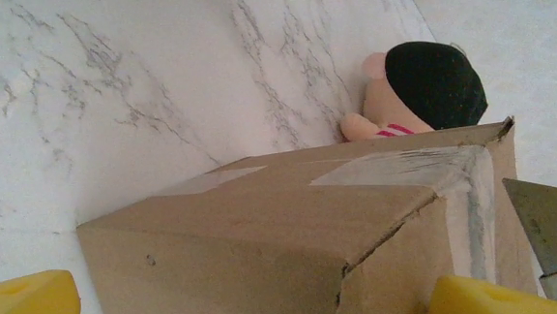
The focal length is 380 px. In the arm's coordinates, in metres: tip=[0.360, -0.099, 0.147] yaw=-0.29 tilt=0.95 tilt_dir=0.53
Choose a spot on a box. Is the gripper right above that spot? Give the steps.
Box: pixel (269, 282)
Where the gripper would land: (97, 258)
Error right in the picture ~ 0.007 m
Error up in the picture ~ 0.002 m
Picture right, in the arm's axes = (cos(yaw), sin(yaw)) = (cos(-0.29), sin(-0.29)) = (0.958, -0.286)
Picture up, in the arm's axes = (-sin(yaw), cos(yaw)) = (0.286, 0.958)
Move = error right * picture right + error up * picture up = 0.007 * (0.958, -0.286) + 0.002 * (0.286, 0.958) = (0.007, 0.000) m
Target = tip + move = (0.360, -0.099) + (0.007, 0.000) = (0.367, -0.099) m
Length of the move = sqrt(0.007**2 + 0.000**2) = 0.007 m
Lined up (within 0.02 m)? 0.007 < 0.02, so yes
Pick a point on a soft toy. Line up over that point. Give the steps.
Soft toy: pixel (424, 88)
Where the gripper would land: (97, 258)
Error right in the picture ~ 0.252 m
Error up in the picture ~ 0.131 m
Picture right, in the arm's axes = (cos(yaw), sin(yaw)) = (cos(-0.29), sin(-0.29)) = (0.958, -0.286)
Picture up, in the arm's axes = (-sin(yaw), cos(yaw)) = (0.286, 0.958)
Move = error right * picture right + error up * picture up = 0.252 * (0.958, -0.286) + 0.131 * (0.286, 0.958) = (0.279, 0.053) m
Target = tip + move = (0.360, -0.099) + (0.279, 0.053) = (0.639, -0.046) m
Length of the move = sqrt(0.279**2 + 0.053**2) = 0.284 m
Lined up before the move (within 0.02 m)? 0.284 >= 0.02, so no
